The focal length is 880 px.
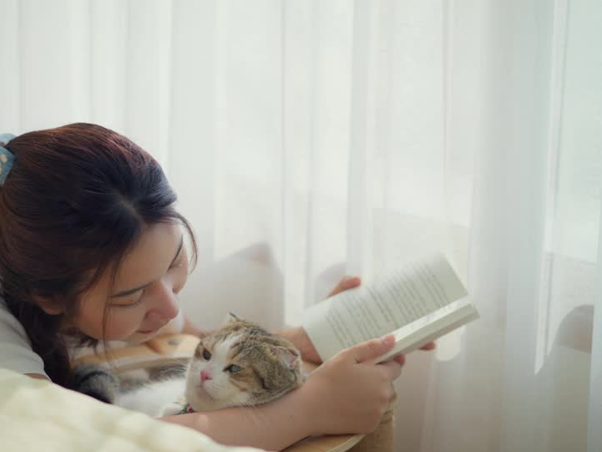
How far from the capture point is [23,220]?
104cm

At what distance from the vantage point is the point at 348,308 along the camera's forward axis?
1199mm

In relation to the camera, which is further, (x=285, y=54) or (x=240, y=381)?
(x=285, y=54)

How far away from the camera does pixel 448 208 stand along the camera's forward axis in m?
1.37

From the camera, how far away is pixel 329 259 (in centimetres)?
153

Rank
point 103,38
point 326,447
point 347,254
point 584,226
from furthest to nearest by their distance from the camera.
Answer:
point 103,38 → point 347,254 → point 584,226 → point 326,447

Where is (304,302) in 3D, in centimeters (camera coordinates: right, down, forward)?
(1, 13, 155)

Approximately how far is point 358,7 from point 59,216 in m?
0.60

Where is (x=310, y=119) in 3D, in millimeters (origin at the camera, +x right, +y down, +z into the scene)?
(15, -178, 1471)

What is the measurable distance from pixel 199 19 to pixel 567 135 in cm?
70

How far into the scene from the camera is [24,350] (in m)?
1.05

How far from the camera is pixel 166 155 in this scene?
1693 mm

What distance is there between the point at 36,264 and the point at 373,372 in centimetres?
43

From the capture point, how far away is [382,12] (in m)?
1.35

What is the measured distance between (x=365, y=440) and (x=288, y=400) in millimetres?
170

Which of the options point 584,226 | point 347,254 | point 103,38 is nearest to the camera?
point 584,226

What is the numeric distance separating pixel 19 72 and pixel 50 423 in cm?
130

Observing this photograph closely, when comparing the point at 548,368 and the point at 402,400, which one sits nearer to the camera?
the point at 548,368

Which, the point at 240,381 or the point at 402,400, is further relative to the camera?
the point at 402,400

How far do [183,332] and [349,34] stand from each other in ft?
1.90

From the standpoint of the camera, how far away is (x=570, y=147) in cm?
122

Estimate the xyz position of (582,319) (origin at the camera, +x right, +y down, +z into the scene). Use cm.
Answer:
(40, 13, 127)

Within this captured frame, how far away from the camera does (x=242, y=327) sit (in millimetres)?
1151
